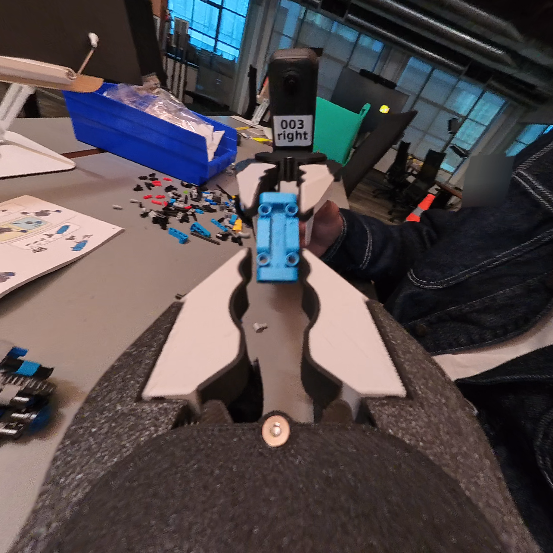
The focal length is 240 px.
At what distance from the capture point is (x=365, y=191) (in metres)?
4.408

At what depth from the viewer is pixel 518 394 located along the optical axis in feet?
0.683

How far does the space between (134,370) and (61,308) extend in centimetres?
21.5

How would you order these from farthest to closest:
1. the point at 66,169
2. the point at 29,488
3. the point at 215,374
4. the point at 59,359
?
the point at 66,169 > the point at 59,359 > the point at 29,488 > the point at 215,374

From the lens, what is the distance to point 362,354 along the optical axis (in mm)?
73

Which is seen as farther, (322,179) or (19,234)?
(19,234)

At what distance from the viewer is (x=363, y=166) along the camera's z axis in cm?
101.6

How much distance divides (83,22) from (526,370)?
26.39 inches

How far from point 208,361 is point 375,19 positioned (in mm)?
6906

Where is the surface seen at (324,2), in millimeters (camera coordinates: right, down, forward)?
(955, -5513, 4802)

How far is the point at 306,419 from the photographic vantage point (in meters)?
0.215

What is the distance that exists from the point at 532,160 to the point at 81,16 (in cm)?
61.2

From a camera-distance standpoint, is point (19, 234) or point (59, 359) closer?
point (59, 359)

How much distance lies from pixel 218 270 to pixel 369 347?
2.76 inches

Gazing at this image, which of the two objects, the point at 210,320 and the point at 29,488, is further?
the point at 29,488

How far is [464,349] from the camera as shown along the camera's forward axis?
0.937 feet

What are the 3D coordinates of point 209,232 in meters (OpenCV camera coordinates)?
(-0.104, -0.069, 0.381)

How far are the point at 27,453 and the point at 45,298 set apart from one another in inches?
5.11

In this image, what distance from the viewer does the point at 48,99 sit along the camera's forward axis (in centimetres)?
256.0

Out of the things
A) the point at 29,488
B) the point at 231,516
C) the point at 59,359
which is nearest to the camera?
the point at 231,516

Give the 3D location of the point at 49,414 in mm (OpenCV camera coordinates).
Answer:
(-147, 89, 159)

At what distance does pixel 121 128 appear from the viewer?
1.540 ft

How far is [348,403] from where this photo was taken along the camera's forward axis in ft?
0.211
